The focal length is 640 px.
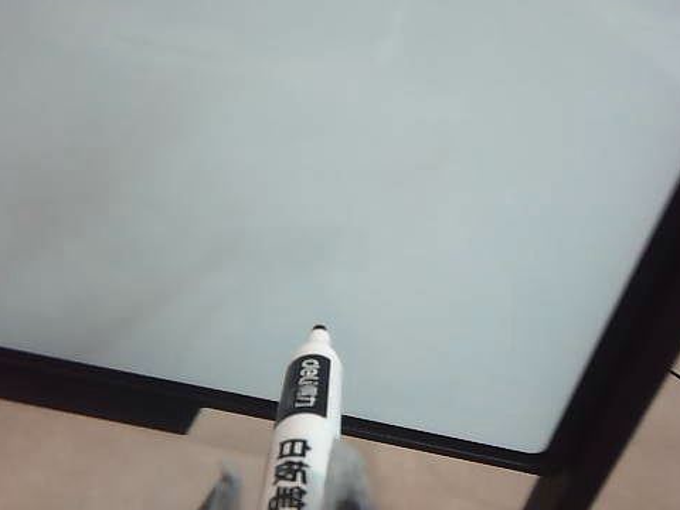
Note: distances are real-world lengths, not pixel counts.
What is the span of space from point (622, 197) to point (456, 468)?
1028 mm

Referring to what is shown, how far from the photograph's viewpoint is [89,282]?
1.180ft

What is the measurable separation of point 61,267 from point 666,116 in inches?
12.31

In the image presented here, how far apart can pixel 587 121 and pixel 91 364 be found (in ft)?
1.00

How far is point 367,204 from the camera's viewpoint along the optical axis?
0.32 m

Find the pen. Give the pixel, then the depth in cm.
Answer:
[291, 458], 10.3 cm

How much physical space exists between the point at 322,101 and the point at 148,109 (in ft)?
0.28

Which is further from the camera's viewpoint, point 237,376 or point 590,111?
point 237,376

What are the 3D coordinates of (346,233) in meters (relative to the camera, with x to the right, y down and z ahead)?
(0.003, -0.011, 0.329)

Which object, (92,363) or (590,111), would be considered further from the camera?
(92,363)

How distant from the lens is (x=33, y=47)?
0.30 meters

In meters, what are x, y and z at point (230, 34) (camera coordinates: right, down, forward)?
(-0.049, -0.098, 0.284)

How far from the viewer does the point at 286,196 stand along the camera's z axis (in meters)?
0.32

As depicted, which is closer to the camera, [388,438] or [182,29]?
[182,29]

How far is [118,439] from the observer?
120.6 cm

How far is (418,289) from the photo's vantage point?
13.49 inches

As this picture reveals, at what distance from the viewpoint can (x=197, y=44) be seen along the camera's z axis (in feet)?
0.94

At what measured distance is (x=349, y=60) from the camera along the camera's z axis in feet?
0.93
